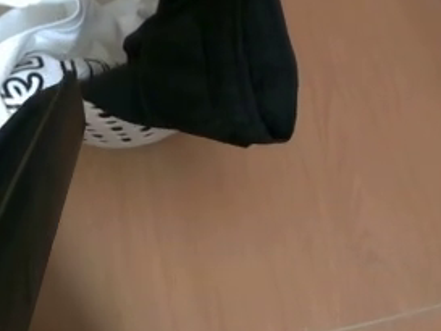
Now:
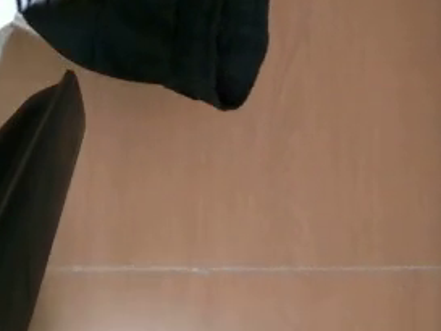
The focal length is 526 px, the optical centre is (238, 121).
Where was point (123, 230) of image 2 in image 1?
[211, 317]
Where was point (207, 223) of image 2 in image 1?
[293, 290]
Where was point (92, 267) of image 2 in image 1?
out of view
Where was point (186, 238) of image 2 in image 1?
[276, 310]
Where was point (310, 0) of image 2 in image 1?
[331, 55]
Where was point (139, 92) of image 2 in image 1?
[195, 178]
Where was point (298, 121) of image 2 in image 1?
[353, 167]
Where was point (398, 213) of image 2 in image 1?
out of view
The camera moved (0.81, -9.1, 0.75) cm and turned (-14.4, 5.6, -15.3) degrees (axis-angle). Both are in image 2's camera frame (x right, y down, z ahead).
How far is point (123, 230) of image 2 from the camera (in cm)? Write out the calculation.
In image 1: (211, 317)
Lens distortion: small
Without the rotation = (211, 317) rotated by (14.4, -5.6, 15.3) degrees = (131, 160)
Disparity in y = 160 - 230 = -70 px
Pixels from centre = 160 - 121 = 39 px
Depth = (focal length * move down - pixels from centre * move ahead) / disparity = (526 * (-9.1) - 39 * 0.75) / (-70) = (-4786.6 - 29.25) / (-70) = -4815.85 / (-70) = 68.8 cm
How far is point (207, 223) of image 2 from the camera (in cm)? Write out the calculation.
In image 1: (293, 290)
Lens distortion: small
Without the rotation = (293, 290) rotated by (14.4, -5.6, 15.3) degrees = (213, 155)
Disparity in y = 155 - 223 = -68 px
Pixels from centre = 155 - 121 = 34 px
Depth = (focal length * move down - pixels from centre * move ahead) / disparity = (526 * (-9.1) - 34 * 0.75) / (-68) = (-4786.6 - 25.5) / (-68) = -4812.1 / (-68) = 70.8 cm
